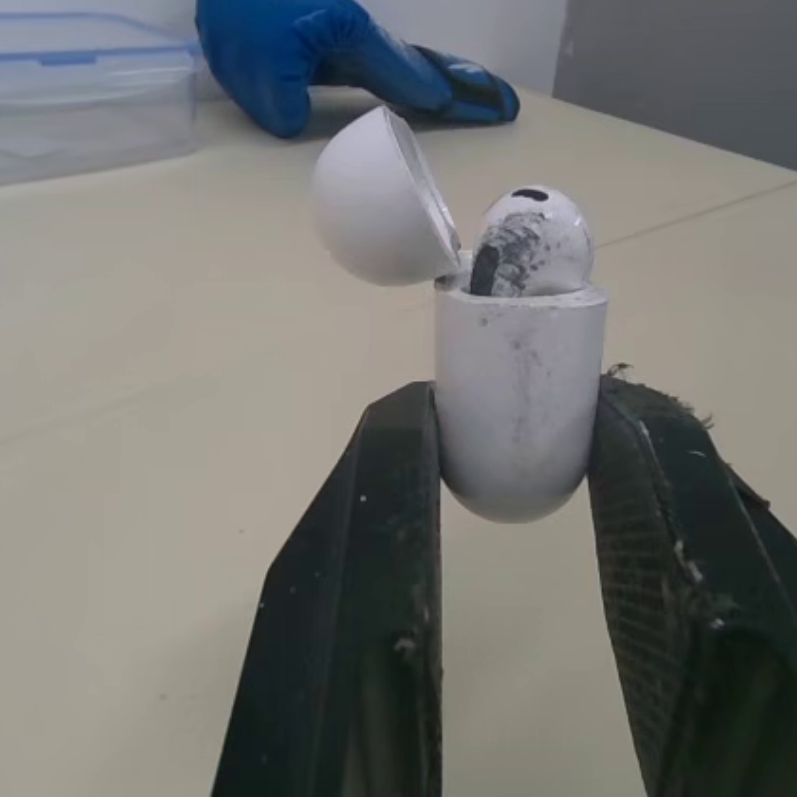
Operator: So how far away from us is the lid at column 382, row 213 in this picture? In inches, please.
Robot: The depth of the lid at column 382, row 213 is 3.2 inches.
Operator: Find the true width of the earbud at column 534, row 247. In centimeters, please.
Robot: The true width of the earbud at column 534, row 247 is 1.2 centimeters.
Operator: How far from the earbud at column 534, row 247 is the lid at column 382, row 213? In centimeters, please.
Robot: Going straight from the lid at column 382, row 213 to the earbud at column 534, row 247 covers 1.7 centimeters.
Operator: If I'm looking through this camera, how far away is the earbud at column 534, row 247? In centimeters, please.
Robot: From the lens, the earbud at column 534, row 247 is about 8.2 centimeters away.
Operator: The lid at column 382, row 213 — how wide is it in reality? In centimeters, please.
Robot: Measured across, the lid at column 382, row 213 comes to 1.4 centimeters.
